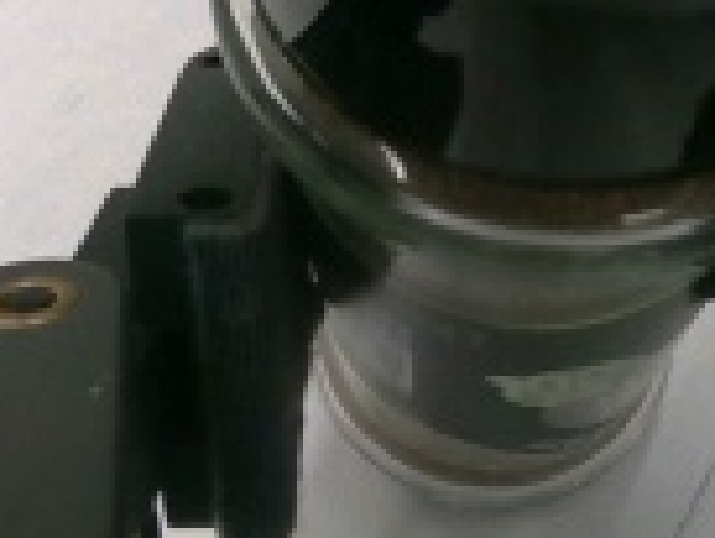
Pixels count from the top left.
Can you tell how far the surface at (138, 91) is from the camera?
[1] 15.5 centimetres
[2] 8.1 centimetres
[3] 4.2 centimetres
Answer: 1
Please tell me the depth of the surface at (420, 107) as seen from the camera.
[1] 5.2 centimetres
[2] 14.8 centimetres
[3] 8.7 centimetres
[4] 25.1 centimetres
Answer: 1
How far back from the lens is the surface at (660, 39)?
[1] 6.0 centimetres
[2] 4.1 centimetres
Answer: 2
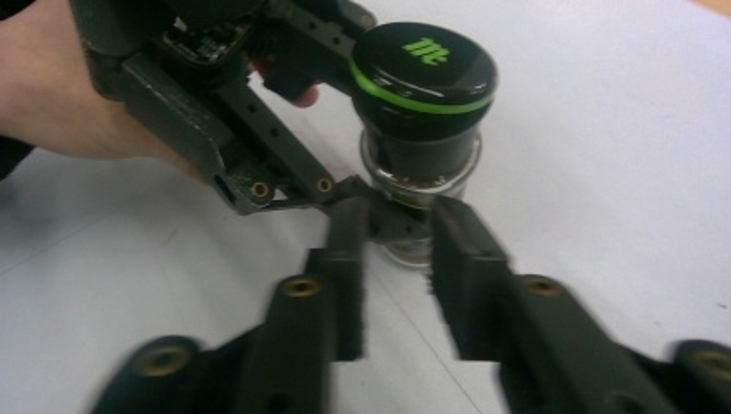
Can you tell how far the surface at (371, 192) is from the camera?
[1] 6.7 centimetres
[2] 3.5 centimetres
[3] 12.8 centimetres
Answer: 3
Please tell me the depth of the surface at (642, 128) as seen from the camera.
[1] 86.3 centimetres
[2] 43.1 centimetres
[3] 21.5 centimetres
[4] 173.1 centimetres
Answer: 3
How far back from the lens is the surface at (443, 382)?
[1] 8.2 centimetres
[2] 16.2 centimetres
[3] 4.1 centimetres
Answer: 2
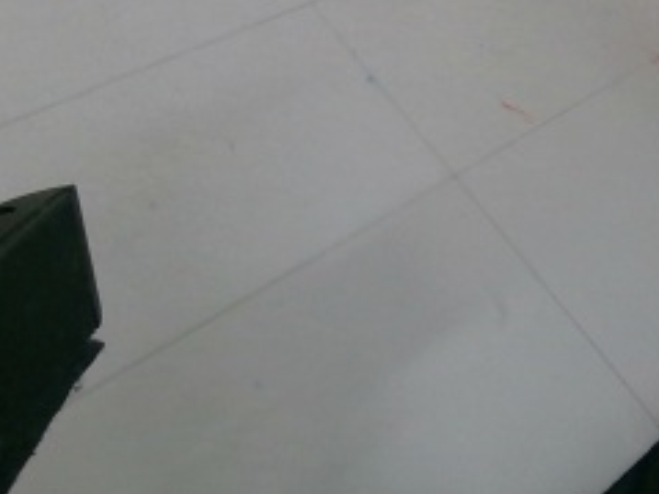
Can you tell how far the surface at (39, 86) is from the camera?
[1] 29.0 centimetres
[2] 14.5 centimetres
[3] 20.5 centimetres
Answer: 3
Please tell me the depth of the surface at (365, 371) as seen from the camera.
[1] 5.7 centimetres
[2] 17.7 centimetres
[3] 3.3 centimetres
[4] 10.1 centimetres
Answer: 2
How far back from the lens is the surface at (117, 78)?
[1] 21.1 centimetres
[2] 13.1 centimetres
[3] 33.9 centimetres
Answer: 1
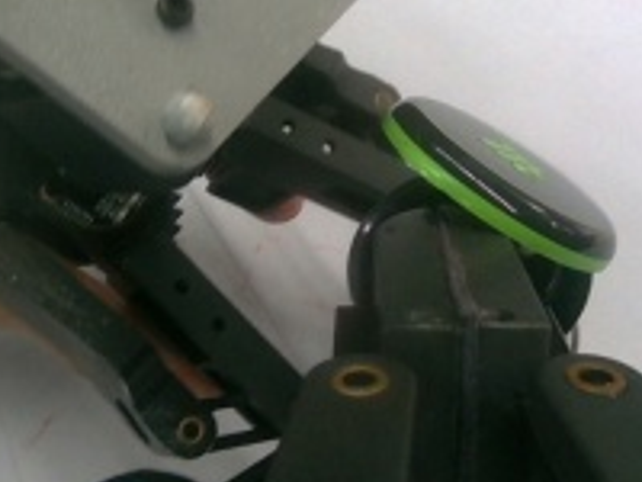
Can you tell how far the surface at (245, 355) is from the camera?
[1] 55.5 centimetres
[2] 27.2 centimetres
[3] 13.3 centimetres
Answer: 3
Please tell me the depth of the surface at (75, 400) as seen from the camera.
[1] 14.5 centimetres
[2] 23.5 centimetres
Answer: 2
How far back from the lens is the surface at (528, 300)?
[1] 7.9 centimetres
[2] 5.1 centimetres
Answer: 1
